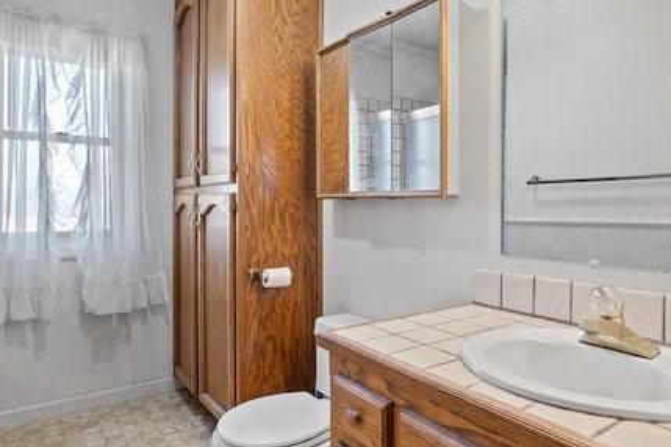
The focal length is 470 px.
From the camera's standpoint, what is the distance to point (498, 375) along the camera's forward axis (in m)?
0.77

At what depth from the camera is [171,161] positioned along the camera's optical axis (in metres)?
2.94

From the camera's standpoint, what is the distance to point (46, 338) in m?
2.69

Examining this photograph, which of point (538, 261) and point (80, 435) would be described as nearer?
point (538, 261)

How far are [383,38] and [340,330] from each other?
1102 mm

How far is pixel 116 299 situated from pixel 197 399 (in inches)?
27.0

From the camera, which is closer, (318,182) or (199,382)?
(318,182)

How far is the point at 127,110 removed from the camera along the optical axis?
2.69 meters

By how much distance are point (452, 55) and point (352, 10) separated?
728 mm

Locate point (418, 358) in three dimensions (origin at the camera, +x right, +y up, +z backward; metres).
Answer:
(0.17, -0.26, -0.92)

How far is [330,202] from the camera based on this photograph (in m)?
2.18

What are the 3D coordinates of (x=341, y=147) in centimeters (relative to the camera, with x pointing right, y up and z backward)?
(3, 31, -191)

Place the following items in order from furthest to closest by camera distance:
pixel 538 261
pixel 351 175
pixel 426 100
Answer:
pixel 351 175 > pixel 426 100 > pixel 538 261

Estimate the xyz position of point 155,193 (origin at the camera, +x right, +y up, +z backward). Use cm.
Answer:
(-103, 18, -289)

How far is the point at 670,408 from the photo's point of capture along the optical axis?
621mm

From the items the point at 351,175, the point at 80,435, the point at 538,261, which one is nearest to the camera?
the point at 538,261

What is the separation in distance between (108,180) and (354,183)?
150 cm

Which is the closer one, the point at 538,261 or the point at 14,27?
the point at 538,261

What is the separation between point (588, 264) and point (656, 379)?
0.37 meters

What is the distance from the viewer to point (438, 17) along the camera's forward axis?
57.2 inches

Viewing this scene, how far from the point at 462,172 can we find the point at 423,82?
34 centimetres

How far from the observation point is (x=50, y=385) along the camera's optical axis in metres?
2.70

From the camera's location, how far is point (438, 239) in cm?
158
